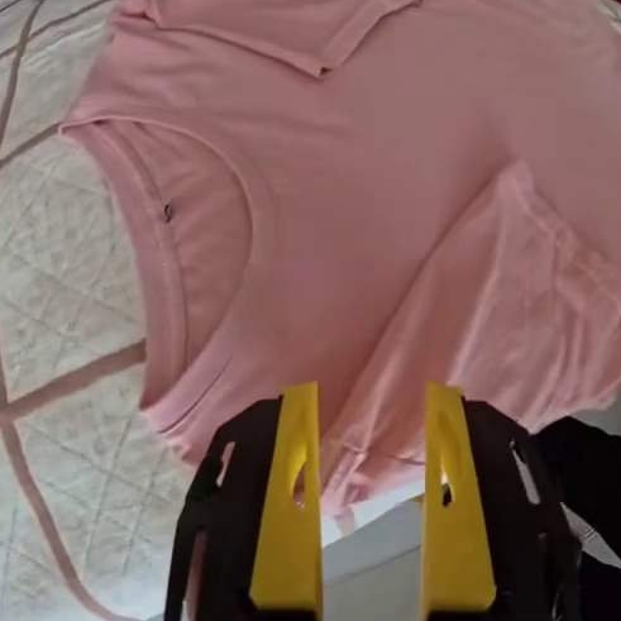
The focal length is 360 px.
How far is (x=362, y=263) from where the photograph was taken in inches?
9.22

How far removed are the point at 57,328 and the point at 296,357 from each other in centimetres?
17.1

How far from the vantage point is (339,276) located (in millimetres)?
231

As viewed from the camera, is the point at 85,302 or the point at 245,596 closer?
the point at 245,596

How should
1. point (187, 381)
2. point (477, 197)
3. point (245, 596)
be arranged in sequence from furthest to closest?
point (477, 197)
point (187, 381)
point (245, 596)

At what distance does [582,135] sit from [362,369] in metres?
0.345

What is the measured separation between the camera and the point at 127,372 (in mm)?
215

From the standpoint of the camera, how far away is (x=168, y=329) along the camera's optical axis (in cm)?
22.2

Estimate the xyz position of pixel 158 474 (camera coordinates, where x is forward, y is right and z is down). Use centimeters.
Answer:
(20.0, -10.0, 9.9)

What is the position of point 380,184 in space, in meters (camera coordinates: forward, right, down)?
(0.248, 0.047, -0.092)

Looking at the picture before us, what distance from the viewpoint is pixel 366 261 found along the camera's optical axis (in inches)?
9.25

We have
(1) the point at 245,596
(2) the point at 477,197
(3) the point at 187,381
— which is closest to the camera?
(1) the point at 245,596

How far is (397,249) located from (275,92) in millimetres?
160

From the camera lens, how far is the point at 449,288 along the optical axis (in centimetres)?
23.5

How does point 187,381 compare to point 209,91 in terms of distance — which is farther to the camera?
point 209,91

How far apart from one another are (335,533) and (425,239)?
0.729 ft

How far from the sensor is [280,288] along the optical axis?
22.6cm

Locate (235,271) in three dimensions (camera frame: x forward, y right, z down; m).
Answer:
(0.229, -0.048, -0.026)

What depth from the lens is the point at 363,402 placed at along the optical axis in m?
0.215

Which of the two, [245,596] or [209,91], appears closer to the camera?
[245,596]

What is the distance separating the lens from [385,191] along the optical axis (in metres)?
0.247

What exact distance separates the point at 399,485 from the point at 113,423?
0.198 m

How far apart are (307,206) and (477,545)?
0.222m
